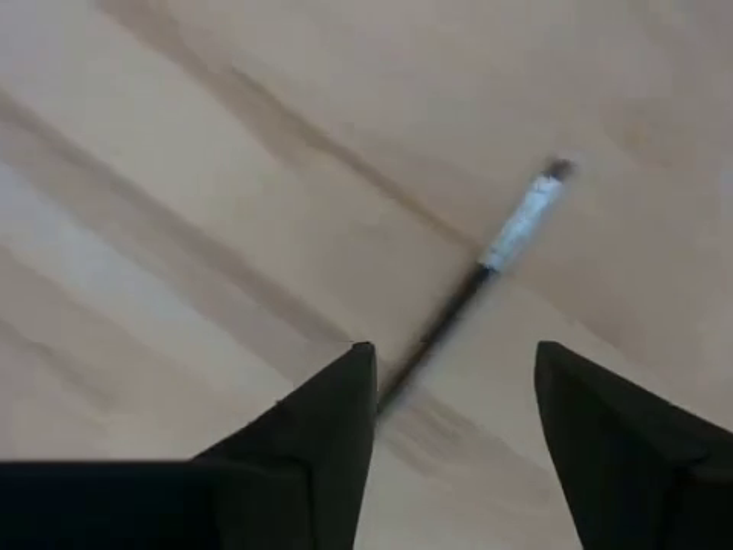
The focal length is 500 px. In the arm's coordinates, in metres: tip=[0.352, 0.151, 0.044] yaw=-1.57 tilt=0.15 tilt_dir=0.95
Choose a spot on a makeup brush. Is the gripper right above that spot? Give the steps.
Makeup brush: pixel (480, 283)
Spot straight below the gripper: (457, 297)
Offset right in the picture: about 0.007 m
Offset up in the picture: about 0.004 m
Picture right, in the arm's axes = (cos(yaw), sin(yaw)) = (cos(-1.57), sin(-1.57)) = (0.001, -1.000)
Picture up, in the arm's axes = (-sin(yaw), cos(yaw)) = (1.000, 0.001)
Move = offset right * picture right + offset up * picture up = 0.007 * (0.001, -1.000) + 0.004 * (1.000, 0.001) = (0.004, -0.007) m
Goal = tip + move = (0.352, 0.151) + (0.004, -0.007) = (0.356, 0.144) m
Distance to move = sqrt(0.004^2 + (-0.007)^2) = 0.008 m
Lined up (within 0.02 m)? 0.008 < 0.02, so yes
